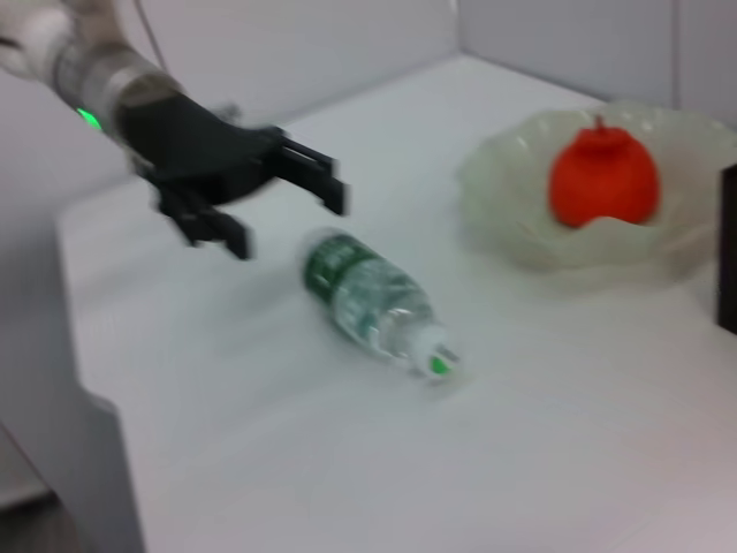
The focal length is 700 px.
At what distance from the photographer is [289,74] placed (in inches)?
37.27

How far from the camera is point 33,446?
101.8cm

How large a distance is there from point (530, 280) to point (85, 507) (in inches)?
34.12

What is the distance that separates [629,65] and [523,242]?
30.8cm

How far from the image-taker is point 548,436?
0.412m

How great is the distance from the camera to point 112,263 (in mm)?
734

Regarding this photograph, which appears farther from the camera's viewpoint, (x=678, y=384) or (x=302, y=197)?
(x=302, y=197)

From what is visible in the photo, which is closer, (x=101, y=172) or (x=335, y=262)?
(x=335, y=262)

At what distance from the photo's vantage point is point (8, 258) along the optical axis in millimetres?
893

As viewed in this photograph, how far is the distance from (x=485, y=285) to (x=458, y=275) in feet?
0.091

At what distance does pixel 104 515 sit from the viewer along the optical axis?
3.665ft

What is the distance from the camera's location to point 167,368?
559mm

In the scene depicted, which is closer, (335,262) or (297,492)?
(297,492)

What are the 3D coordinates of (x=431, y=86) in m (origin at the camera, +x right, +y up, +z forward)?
(0.074, 0.258, 0.945)

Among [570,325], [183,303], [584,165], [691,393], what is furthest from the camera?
[183,303]

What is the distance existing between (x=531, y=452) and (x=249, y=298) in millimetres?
303

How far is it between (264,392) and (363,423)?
0.294 feet

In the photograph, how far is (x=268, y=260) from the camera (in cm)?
66.5

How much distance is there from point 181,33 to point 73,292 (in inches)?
14.31

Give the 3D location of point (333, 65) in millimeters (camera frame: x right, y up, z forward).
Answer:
(-59, 294, 964)

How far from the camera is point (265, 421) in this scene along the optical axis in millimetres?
481

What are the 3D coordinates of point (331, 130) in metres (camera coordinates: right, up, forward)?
(-0.058, 0.190, 0.900)

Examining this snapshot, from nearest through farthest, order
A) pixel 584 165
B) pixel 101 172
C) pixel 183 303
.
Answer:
pixel 584 165 → pixel 183 303 → pixel 101 172
